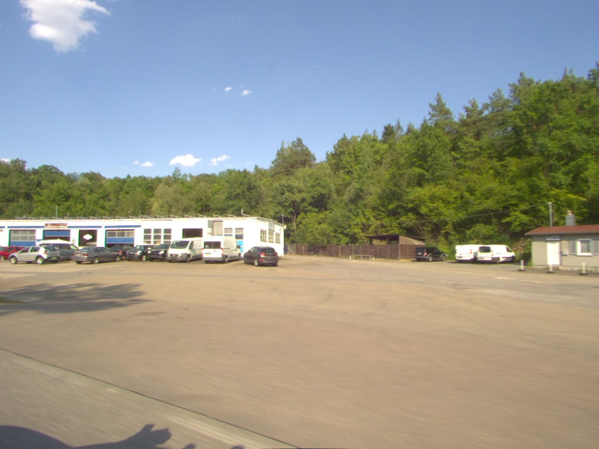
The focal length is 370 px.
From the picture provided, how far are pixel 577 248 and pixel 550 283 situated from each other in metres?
11.6

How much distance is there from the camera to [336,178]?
254 feet

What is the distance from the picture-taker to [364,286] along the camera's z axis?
1735 cm

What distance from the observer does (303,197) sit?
71.8m

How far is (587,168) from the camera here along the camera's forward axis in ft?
118

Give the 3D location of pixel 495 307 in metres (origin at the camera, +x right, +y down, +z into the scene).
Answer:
(6.57, 2.67, 12.16)

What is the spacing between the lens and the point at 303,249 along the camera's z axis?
6432 cm

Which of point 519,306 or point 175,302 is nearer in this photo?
point 175,302

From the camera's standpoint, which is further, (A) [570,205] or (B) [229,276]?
(A) [570,205]

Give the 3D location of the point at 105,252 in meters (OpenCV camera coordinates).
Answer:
(-17.56, 2.44, 33.49)

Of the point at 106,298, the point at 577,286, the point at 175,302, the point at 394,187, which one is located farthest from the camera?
the point at 394,187

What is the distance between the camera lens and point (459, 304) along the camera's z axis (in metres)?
12.5

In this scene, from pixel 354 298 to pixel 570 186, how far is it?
38707 mm

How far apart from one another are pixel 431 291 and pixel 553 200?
1180 inches

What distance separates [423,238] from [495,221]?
44.3 feet

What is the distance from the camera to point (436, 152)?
2120 inches

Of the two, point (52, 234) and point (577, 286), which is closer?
point (577, 286)

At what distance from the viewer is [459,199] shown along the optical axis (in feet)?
179

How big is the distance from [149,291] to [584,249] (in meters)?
33.2

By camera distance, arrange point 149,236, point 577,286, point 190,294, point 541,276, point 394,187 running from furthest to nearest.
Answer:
point 394,187
point 149,236
point 541,276
point 577,286
point 190,294

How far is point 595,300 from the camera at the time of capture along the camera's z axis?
15.1 metres

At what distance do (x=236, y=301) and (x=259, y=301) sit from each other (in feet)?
2.55

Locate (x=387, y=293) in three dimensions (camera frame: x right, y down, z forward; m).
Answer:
(3.66, 2.74, 15.17)
